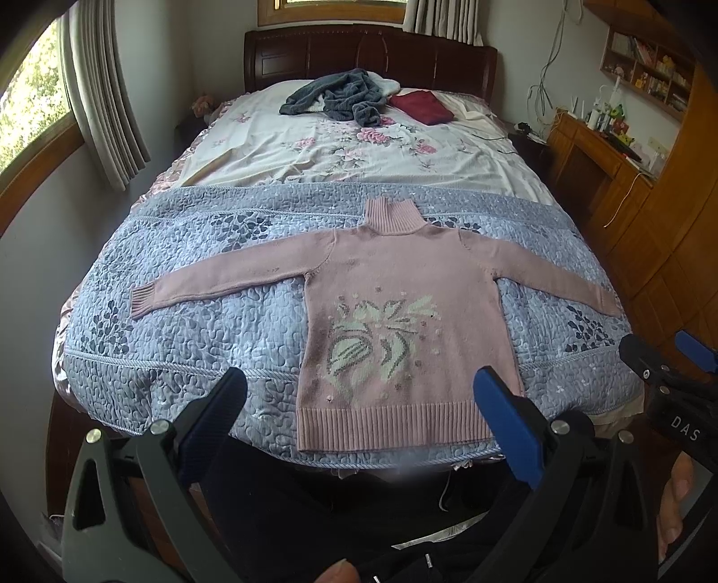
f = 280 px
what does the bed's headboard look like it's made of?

dark wood

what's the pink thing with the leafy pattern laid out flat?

a turtleneck sweater

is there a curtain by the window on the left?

Yes, a curtain hangs beside the left window.

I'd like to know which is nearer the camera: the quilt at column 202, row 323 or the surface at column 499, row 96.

quilt at column 202, row 323

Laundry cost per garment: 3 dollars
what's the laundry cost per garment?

It's 3 dollars per garment.

